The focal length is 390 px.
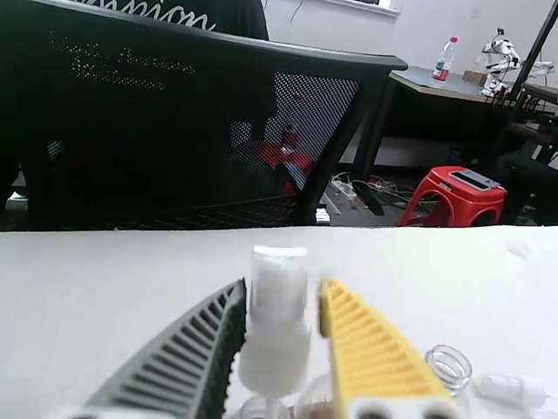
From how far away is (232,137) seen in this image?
0.575m

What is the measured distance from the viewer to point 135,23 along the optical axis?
1.429 ft

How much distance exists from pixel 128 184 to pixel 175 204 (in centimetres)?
7.7

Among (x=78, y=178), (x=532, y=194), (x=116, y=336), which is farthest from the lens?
(x=532, y=194)

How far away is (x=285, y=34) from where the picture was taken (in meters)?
2.042

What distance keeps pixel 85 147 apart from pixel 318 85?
13.04 inches

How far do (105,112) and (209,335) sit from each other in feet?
1.610

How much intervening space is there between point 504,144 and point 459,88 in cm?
35.6

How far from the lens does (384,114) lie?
2196 millimetres

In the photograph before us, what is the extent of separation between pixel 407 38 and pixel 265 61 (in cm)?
198.9

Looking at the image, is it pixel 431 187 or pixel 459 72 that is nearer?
pixel 431 187

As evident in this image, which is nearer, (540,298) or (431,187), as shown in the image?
(540,298)

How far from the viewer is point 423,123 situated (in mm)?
2306

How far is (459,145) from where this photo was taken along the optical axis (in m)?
2.406

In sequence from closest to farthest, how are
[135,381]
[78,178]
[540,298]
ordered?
1. [135,381]
2. [540,298]
3. [78,178]

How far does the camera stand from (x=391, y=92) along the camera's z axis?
7.114 ft

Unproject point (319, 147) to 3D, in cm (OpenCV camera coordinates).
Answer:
(6.4, -10.4, 64.6)

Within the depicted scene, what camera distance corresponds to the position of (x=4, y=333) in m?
0.286

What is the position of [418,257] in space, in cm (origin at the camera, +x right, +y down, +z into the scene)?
(16.2, 5.6, 46.2)

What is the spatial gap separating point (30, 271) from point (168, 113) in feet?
0.894

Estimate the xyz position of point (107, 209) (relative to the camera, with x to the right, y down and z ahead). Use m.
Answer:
(-0.268, -0.001, 0.613)

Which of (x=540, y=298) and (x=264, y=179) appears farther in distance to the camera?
(x=264, y=179)

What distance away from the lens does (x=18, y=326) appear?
29.2 centimetres
